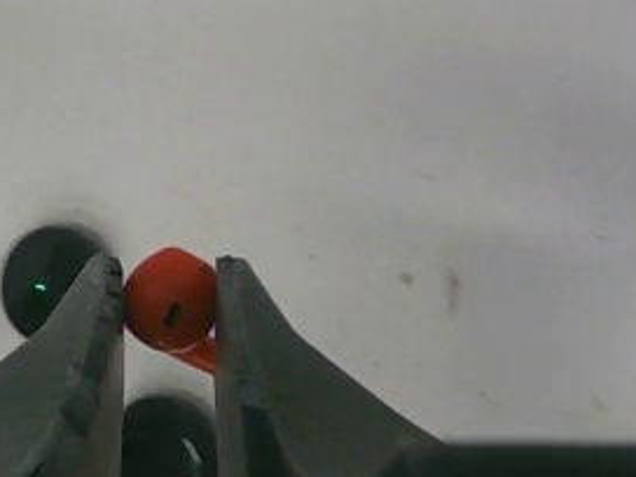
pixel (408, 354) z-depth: 12.9 inches
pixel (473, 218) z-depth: 12.7 inches
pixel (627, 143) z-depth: 12.2 inches
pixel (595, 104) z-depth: 12.3 inches
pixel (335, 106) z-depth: 13.3 inches
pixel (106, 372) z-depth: 3.9 inches
